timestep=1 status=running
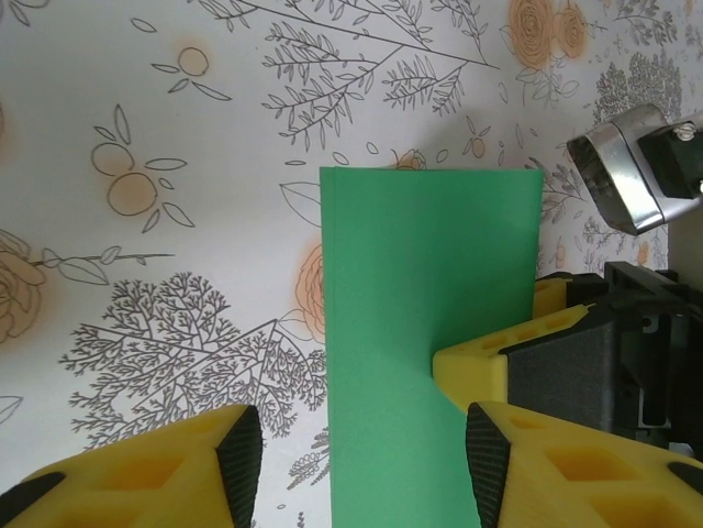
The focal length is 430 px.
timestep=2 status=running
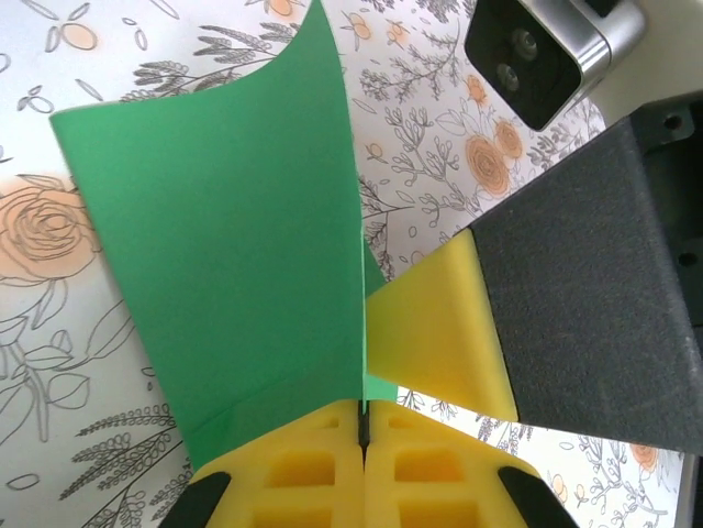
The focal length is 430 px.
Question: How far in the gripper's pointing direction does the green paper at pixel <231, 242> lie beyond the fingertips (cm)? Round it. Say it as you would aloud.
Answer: Six centimetres.

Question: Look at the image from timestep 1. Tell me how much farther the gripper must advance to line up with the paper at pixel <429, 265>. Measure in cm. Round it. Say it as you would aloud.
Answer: Eight centimetres.

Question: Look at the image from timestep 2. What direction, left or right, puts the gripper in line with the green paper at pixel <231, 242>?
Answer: Left.

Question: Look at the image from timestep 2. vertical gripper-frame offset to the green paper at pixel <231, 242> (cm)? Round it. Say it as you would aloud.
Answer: Up two centimetres.

